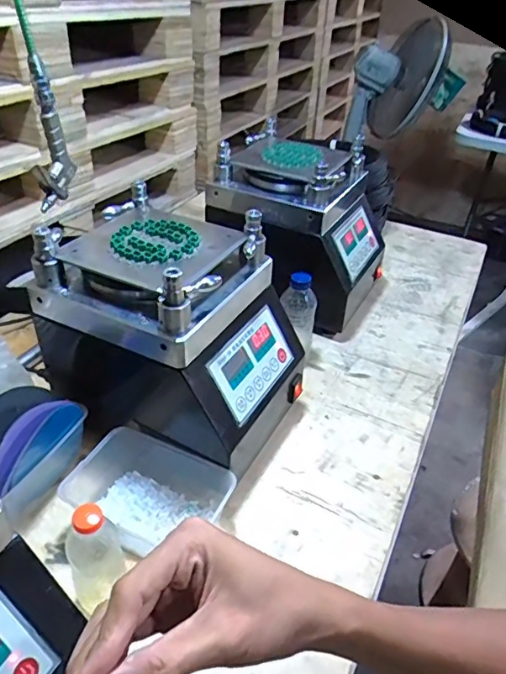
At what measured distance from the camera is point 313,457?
2.401 ft

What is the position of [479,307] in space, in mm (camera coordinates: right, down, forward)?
(1171, -154, 2697)

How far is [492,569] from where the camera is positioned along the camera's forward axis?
75.3cm

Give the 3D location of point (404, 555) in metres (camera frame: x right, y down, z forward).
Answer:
(0.435, 0.625, 1.495)

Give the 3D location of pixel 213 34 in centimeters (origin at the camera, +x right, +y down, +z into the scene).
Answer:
(-11.7, -88.9, 153.1)

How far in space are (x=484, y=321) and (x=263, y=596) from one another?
8.407 ft

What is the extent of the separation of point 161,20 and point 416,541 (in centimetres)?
159.5

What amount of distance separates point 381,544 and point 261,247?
394mm

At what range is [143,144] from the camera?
156.4cm

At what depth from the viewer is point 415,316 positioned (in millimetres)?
1051

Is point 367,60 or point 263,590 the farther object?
point 367,60

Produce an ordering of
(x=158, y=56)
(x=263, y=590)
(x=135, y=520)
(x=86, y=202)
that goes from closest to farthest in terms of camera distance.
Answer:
1. (x=263, y=590)
2. (x=135, y=520)
3. (x=86, y=202)
4. (x=158, y=56)

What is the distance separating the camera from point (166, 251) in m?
0.61

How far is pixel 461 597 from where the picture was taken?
49.25 inches

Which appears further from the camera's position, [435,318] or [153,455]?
[435,318]

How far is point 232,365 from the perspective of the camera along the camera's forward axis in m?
0.63

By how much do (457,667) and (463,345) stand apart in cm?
235.5

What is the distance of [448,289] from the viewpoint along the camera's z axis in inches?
45.78

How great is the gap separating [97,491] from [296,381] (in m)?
0.30

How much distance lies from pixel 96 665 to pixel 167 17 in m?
1.52

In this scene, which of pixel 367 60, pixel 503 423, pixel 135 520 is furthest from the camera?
pixel 367 60

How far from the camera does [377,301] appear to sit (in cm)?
108.5

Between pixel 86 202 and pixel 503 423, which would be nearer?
pixel 503 423
